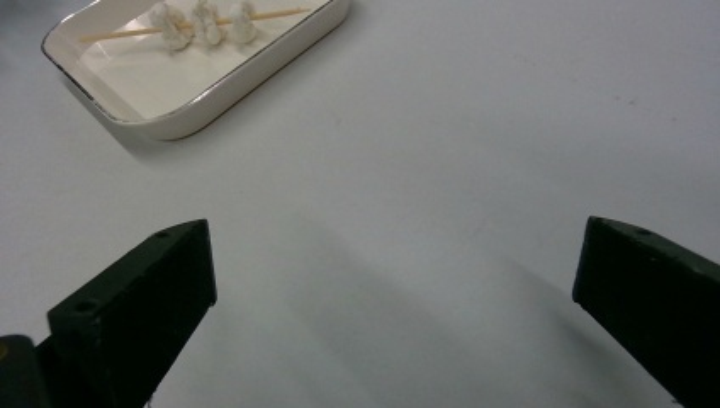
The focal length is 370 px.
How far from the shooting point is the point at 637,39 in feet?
0.527

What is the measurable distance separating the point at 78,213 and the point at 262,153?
8.4 centimetres

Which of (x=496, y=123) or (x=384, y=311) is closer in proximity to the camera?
(x=384, y=311)

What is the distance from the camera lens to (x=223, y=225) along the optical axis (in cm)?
14.2

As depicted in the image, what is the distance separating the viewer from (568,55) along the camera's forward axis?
0.163 meters

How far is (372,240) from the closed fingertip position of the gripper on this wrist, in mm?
17

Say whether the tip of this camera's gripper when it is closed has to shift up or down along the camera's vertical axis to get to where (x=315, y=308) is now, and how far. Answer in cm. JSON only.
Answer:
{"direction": "down", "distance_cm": 2.7}

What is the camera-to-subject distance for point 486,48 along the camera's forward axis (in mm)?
174

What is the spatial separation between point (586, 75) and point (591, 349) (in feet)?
0.371

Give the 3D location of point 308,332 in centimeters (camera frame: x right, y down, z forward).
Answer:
(-1.6, 4.0, 11.3)

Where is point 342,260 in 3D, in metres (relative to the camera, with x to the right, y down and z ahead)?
(-0.006, 0.019, 0.125)

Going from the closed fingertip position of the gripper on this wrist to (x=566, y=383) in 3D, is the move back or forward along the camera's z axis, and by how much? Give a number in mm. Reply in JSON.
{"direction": "back", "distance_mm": 18}

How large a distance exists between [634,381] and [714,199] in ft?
0.218

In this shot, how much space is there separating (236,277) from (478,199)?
8.8cm

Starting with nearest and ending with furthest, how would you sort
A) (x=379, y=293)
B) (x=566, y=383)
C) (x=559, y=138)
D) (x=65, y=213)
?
(x=566, y=383), (x=379, y=293), (x=559, y=138), (x=65, y=213)

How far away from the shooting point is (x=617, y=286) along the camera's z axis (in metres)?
0.075

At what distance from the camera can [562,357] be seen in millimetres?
98

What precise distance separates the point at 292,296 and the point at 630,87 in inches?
6.04

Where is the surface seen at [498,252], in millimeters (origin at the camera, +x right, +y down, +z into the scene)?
(44, 16, 118)

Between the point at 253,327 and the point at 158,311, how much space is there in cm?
5.4

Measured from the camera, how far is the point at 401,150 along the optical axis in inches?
5.81

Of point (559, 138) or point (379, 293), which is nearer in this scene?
point (379, 293)

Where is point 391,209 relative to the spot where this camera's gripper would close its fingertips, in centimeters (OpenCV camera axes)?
(0.3, -0.4, 2.1)

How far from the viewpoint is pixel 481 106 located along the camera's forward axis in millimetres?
154

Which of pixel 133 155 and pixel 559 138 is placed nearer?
pixel 559 138

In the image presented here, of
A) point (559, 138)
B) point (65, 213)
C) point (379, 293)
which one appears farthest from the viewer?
point (65, 213)

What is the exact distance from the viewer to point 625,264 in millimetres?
73
